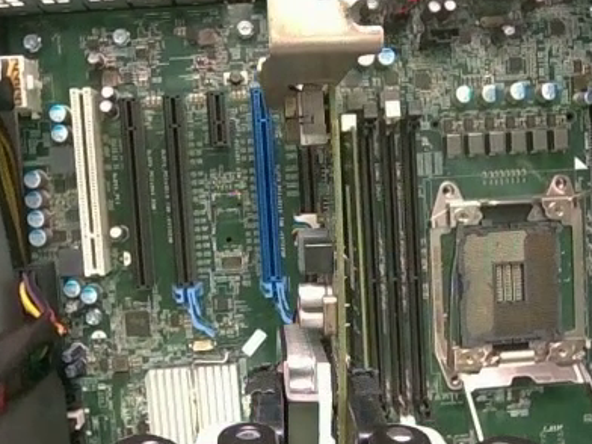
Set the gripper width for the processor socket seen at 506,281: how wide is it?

~76 millimetres

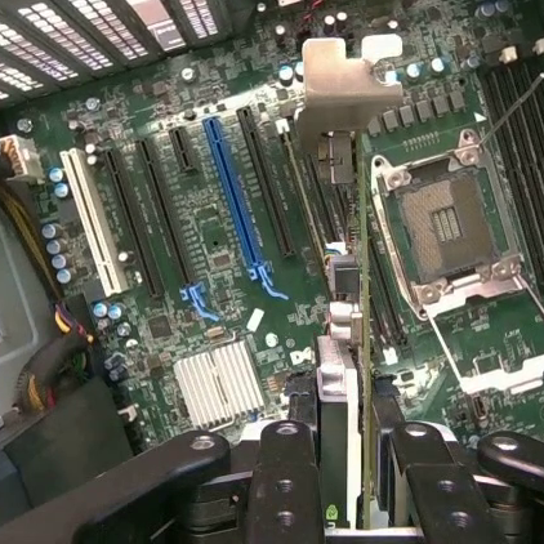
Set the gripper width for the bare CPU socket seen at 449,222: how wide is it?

~76 millimetres

